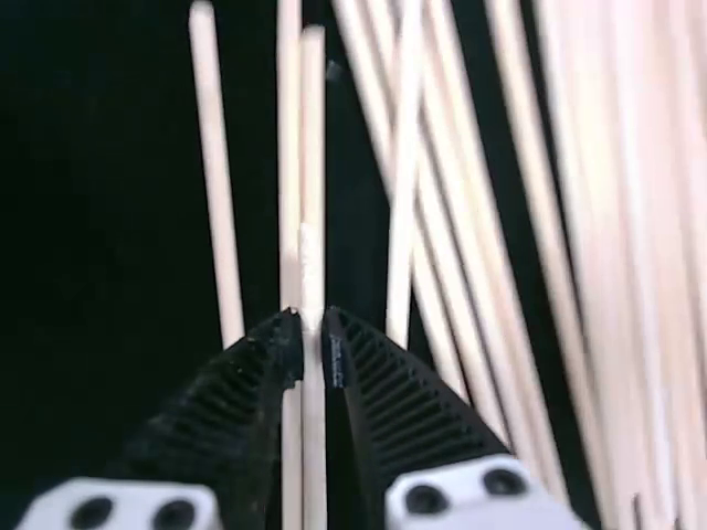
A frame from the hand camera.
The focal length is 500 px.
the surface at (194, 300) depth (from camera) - 5.4 inches.
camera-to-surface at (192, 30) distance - 4.9 inches.
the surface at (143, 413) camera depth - 5.6 inches.
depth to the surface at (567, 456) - 6.1 inches.
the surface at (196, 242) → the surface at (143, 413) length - 2.0 inches.
